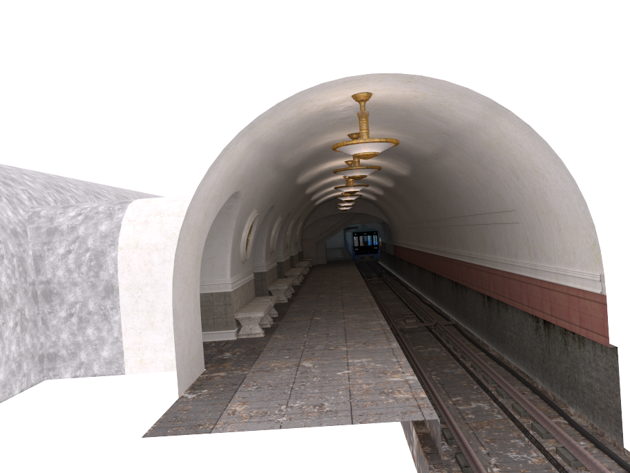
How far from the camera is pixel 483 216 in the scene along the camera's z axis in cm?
1333

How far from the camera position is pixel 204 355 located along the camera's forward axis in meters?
10.9

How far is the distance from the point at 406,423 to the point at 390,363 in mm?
952

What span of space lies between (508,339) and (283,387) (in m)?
6.66

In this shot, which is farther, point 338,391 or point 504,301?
point 504,301

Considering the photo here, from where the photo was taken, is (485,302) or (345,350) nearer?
(345,350)

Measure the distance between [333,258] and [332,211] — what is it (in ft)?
29.5

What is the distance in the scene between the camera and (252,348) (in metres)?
11.2

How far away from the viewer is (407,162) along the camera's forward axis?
15.8 meters

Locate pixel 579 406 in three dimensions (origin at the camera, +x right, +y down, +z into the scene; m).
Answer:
(4.01, 2.58, 9.21)

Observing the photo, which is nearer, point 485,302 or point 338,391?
point 338,391

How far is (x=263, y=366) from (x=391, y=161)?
8.67 metres

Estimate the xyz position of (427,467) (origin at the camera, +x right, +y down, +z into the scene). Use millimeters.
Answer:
(1195, 2460, 6482)

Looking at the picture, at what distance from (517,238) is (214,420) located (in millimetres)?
6893

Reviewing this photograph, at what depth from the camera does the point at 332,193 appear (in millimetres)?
31240

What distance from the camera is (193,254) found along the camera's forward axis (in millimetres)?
9063

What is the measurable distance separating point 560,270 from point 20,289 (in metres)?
8.18

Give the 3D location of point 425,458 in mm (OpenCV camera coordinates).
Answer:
(1197, 2412, 6614)

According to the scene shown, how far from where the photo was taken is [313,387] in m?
8.04

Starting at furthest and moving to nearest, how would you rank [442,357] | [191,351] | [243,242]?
[442,357]
[243,242]
[191,351]

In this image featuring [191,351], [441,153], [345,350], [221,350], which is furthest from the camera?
[441,153]

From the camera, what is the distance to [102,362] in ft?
31.9

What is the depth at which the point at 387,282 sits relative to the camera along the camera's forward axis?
112ft
